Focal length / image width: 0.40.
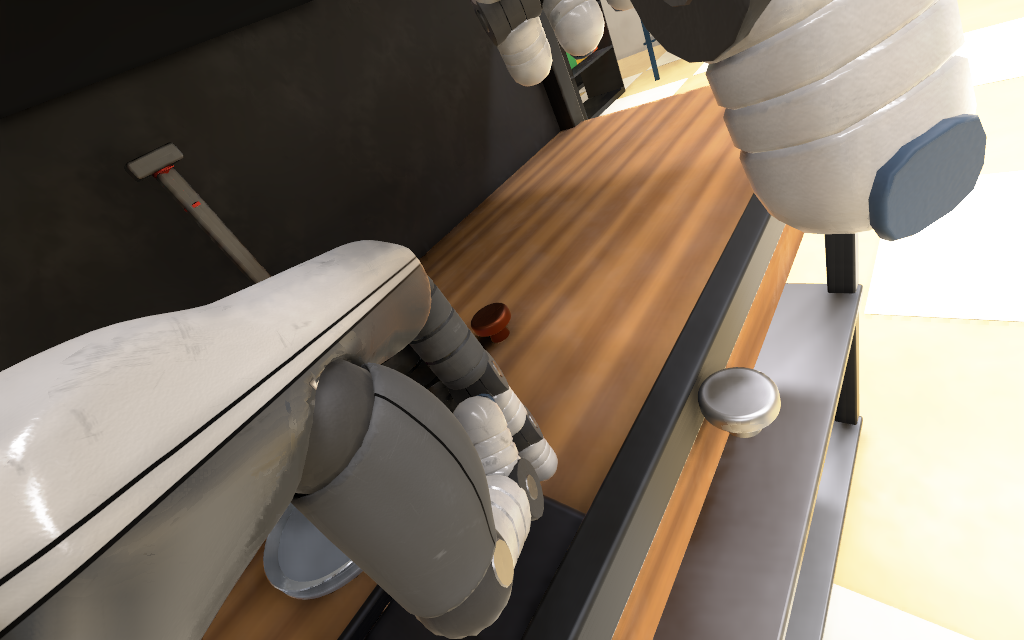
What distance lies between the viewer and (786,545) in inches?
22.15

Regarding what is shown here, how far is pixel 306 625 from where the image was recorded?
27.3 cm

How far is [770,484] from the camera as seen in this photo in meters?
0.626

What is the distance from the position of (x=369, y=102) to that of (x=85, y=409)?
66.0cm

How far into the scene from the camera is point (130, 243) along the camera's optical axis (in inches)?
17.62

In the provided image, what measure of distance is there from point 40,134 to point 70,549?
21.46 inches

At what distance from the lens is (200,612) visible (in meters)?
0.071

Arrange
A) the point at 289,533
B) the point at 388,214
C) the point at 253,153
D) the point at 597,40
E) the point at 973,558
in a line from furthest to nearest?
the point at 973,558 → the point at 388,214 → the point at 253,153 → the point at 289,533 → the point at 597,40

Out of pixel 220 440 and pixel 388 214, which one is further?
pixel 388 214

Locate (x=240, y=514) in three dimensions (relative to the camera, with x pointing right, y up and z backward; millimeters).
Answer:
(-46, -33, -74)

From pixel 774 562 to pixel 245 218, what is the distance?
2.565 ft

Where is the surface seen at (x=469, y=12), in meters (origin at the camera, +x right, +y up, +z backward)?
(-0.072, 0.519, -0.736)

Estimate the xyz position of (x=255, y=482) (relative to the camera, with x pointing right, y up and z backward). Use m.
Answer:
(-0.045, -0.028, -0.076)

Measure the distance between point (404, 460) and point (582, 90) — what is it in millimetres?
6423

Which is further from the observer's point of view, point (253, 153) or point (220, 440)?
point (253, 153)

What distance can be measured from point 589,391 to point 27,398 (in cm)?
29.1

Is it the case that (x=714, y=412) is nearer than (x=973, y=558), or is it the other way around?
(x=714, y=412)

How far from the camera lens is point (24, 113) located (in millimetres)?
390

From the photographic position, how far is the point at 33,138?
0.395 meters

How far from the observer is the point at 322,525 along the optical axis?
100 millimetres

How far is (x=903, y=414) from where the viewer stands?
1.067 m

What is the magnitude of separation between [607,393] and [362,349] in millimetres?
229

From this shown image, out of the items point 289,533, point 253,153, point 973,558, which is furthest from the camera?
point 973,558
